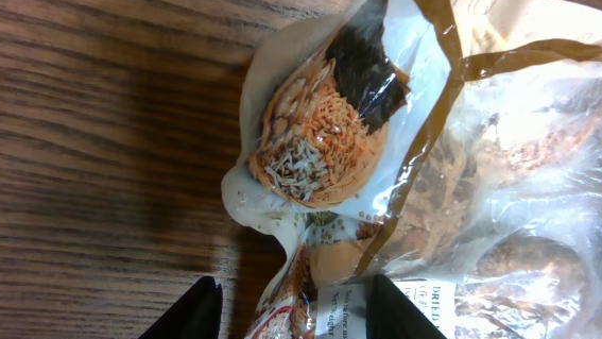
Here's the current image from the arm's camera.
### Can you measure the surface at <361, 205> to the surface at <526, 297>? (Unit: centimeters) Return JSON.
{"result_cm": 8.6}

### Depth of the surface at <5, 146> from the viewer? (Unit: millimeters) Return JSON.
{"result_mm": 87}

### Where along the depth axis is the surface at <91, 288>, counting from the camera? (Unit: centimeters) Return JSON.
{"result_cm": 10.0}

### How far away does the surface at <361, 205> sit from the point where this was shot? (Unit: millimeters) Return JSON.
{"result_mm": 73}

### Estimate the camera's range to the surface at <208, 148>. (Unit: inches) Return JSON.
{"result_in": 3.8}

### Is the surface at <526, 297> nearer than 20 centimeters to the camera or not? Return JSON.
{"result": true}

